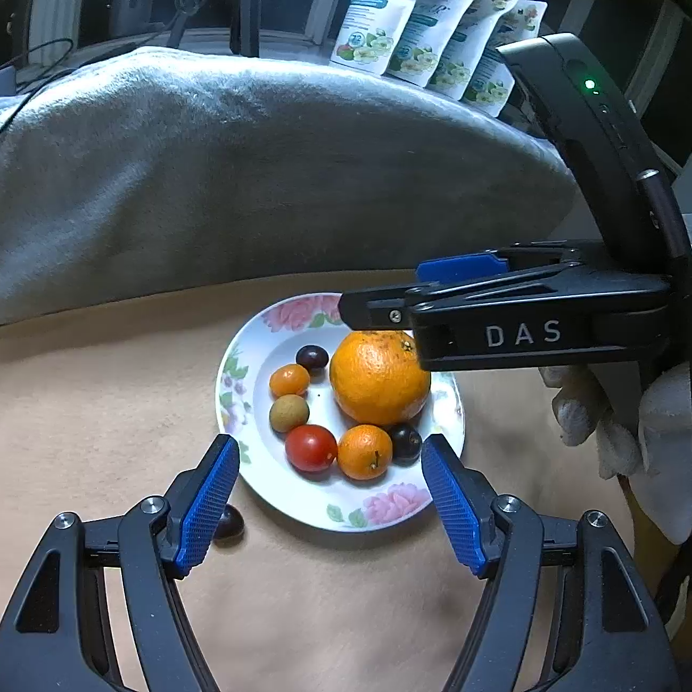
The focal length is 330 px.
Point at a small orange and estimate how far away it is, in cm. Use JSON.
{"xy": [364, 450], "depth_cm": 19.5}
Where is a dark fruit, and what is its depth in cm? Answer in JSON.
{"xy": [406, 438], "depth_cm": 21.1}
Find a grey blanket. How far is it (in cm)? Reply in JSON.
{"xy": [155, 169], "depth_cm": 15.0}
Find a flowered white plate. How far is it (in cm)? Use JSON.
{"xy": [329, 501], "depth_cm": 18.6}
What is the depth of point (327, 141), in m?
0.182
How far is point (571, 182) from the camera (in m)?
0.262
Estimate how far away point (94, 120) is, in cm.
11.3
